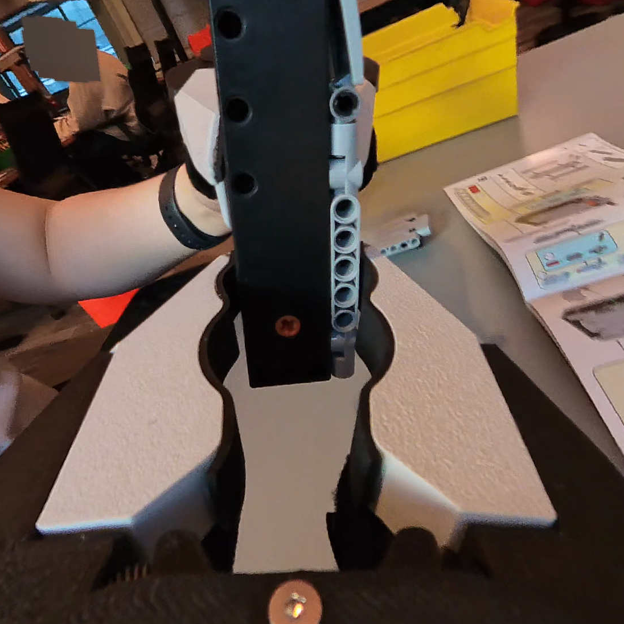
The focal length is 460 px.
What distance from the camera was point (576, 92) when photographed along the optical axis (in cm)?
45.3

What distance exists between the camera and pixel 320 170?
0.347 ft

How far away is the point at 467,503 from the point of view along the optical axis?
6.7cm

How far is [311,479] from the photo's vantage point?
22.6 centimetres

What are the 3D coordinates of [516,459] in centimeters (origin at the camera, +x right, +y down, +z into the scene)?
(3.1, 2.2, 7.3)

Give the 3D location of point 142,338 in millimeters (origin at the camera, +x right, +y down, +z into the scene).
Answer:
(-36, 5, 96)

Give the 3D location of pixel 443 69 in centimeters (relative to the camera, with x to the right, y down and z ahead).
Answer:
(12.7, -23.8, 43.5)

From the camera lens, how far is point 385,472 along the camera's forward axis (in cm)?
7.2

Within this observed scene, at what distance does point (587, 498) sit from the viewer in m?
0.068

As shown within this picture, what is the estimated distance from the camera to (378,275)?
11.7 cm

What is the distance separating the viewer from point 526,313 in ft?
0.836

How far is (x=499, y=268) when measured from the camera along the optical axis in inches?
11.49
